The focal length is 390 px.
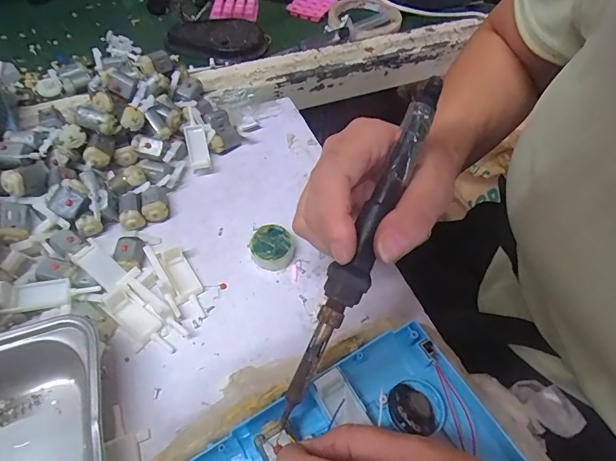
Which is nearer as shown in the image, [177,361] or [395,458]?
[395,458]

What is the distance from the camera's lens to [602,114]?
0.204 meters

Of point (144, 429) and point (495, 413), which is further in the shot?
point (144, 429)

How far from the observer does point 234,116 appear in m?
0.393

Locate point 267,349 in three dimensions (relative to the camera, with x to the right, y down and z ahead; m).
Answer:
(-0.027, 0.081, 0.268)

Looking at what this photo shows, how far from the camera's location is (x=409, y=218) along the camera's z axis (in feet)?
0.637

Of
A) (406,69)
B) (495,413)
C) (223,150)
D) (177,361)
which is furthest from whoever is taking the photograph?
(406,69)

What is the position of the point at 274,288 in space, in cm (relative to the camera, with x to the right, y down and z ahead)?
(-2.5, 4.3, 29.6)

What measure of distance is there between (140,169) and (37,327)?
149 millimetres

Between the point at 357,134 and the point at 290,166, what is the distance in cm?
16.5

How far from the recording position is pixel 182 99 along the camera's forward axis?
15.07 inches

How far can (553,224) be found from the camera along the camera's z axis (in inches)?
9.01

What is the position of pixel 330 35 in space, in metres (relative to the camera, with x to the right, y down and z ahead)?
(0.027, -0.235, 0.474)

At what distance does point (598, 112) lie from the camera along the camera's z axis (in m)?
0.205

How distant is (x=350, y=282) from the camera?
0.194 meters

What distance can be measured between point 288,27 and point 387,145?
37.9 cm

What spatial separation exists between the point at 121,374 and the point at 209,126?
0.705 ft

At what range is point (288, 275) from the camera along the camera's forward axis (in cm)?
30.2

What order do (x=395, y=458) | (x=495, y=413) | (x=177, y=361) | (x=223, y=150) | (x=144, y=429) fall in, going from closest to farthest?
(x=395, y=458) < (x=495, y=413) < (x=144, y=429) < (x=177, y=361) < (x=223, y=150)

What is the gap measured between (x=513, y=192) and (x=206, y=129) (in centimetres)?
25.6

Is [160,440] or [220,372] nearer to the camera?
[160,440]

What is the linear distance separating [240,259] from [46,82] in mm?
303

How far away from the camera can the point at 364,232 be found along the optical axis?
0.664ft
